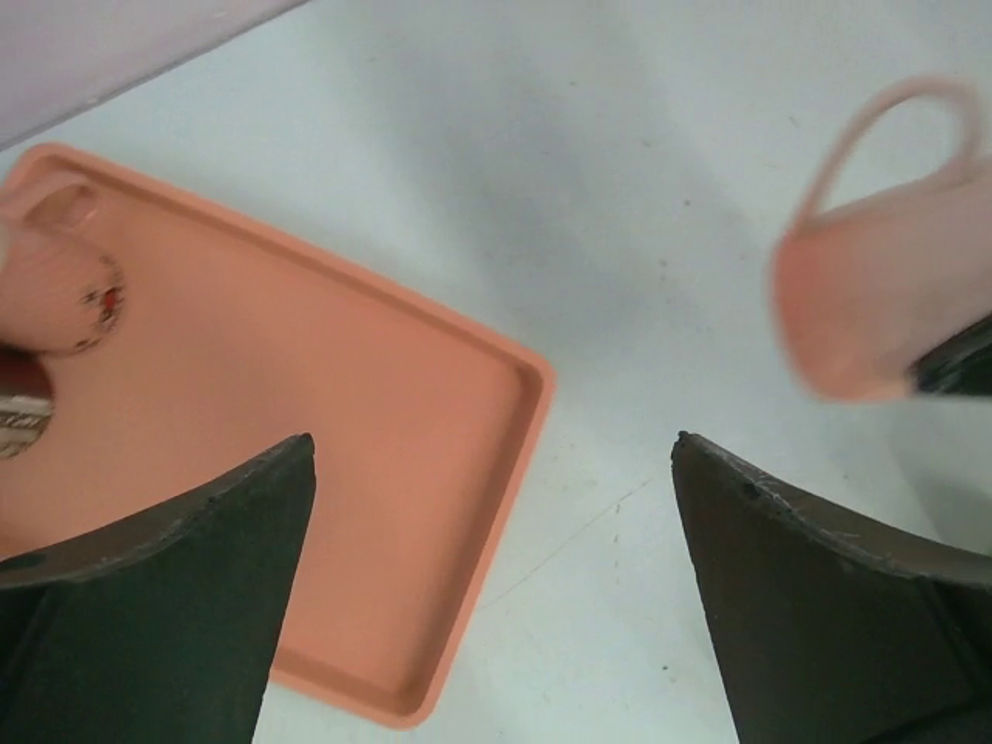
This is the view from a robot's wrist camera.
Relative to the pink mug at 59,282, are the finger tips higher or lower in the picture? lower
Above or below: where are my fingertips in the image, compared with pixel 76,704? above
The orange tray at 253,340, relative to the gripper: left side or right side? left
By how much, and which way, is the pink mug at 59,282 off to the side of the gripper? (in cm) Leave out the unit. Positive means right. -21.8
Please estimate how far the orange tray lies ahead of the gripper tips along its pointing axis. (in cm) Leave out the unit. 16.7
